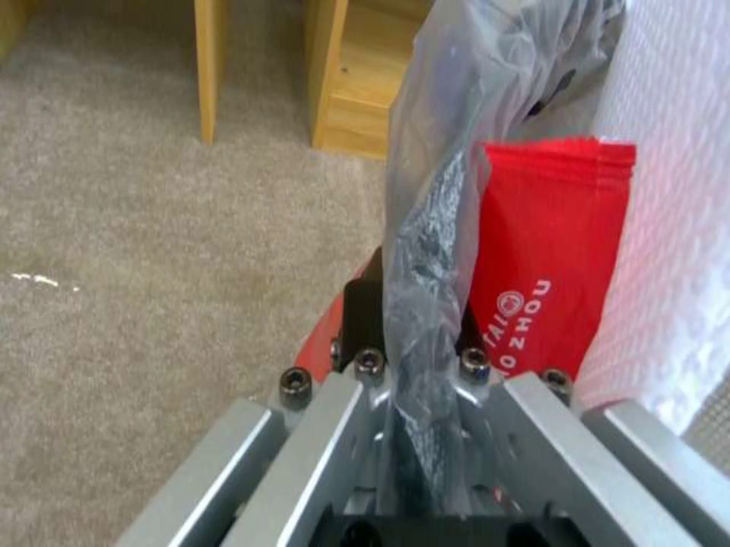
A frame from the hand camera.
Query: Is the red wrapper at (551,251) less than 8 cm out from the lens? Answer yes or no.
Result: no
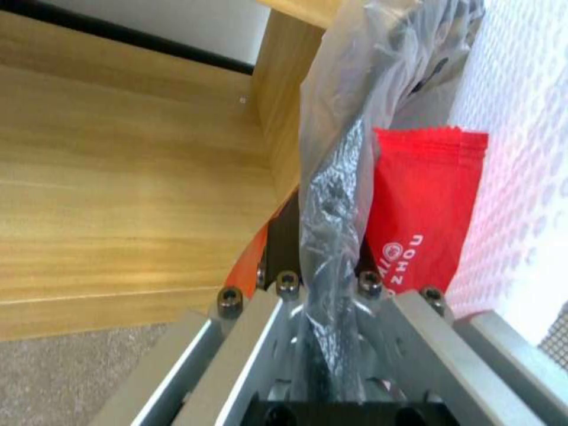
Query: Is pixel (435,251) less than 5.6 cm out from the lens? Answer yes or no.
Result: no
